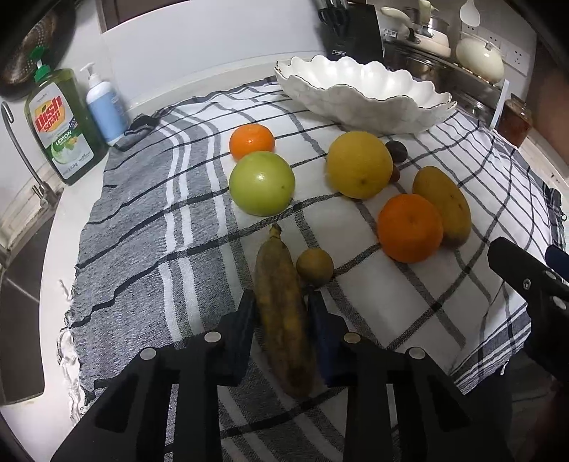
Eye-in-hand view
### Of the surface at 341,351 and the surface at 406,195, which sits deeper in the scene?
The surface at 406,195

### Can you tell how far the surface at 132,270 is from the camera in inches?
Roughly 5.8 inches

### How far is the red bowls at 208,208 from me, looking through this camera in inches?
No red bowls in view, so I can't say.

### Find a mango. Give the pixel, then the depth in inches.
442,204, 5.3 inches

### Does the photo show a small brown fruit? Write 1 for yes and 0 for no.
1

